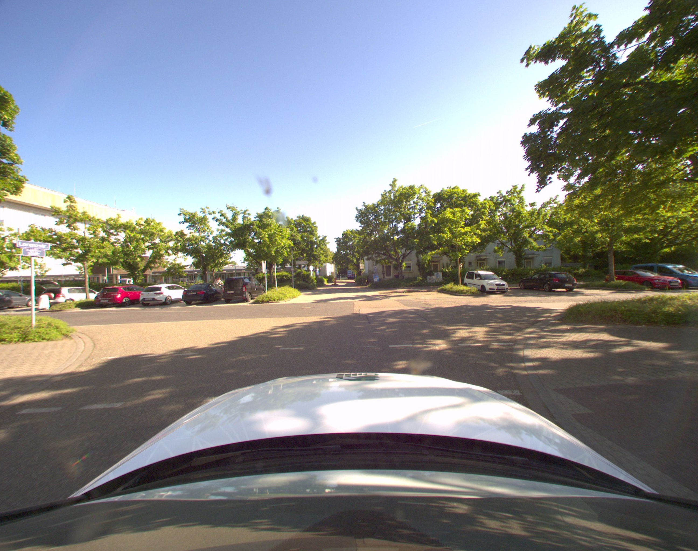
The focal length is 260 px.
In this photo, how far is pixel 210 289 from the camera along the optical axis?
18880 mm

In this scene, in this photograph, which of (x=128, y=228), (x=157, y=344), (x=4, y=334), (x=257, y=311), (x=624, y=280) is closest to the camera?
(x=157, y=344)

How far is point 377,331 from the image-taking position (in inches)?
272

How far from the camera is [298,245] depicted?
29.1 m

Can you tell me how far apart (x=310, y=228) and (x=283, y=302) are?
36.8 feet

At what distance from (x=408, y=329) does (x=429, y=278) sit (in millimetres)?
21216

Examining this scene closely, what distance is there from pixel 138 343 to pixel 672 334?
12.1 metres

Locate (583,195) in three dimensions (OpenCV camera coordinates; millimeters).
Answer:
(10444, -3508, 11859)

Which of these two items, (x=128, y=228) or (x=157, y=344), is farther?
(x=128, y=228)

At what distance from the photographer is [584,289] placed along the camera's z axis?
61.5ft

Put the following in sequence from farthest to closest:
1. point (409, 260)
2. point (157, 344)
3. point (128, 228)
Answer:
point (409, 260) → point (128, 228) → point (157, 344)

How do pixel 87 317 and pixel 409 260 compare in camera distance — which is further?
pixel 409 260

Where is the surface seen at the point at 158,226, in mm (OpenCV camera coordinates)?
(-22638, -5434, 30301)

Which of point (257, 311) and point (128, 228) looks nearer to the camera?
point (257, 311)

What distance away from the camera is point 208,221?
92.6 feet

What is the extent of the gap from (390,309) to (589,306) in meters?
6.51

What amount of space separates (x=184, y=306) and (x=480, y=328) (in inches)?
711

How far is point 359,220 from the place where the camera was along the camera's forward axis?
2778 cm

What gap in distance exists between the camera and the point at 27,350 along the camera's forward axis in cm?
613

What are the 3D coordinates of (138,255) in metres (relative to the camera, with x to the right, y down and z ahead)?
(-25.48, -2.14, 30.87)

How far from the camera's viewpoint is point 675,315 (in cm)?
628

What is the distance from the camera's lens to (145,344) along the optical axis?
6.48m

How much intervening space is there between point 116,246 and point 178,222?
716 centimetres
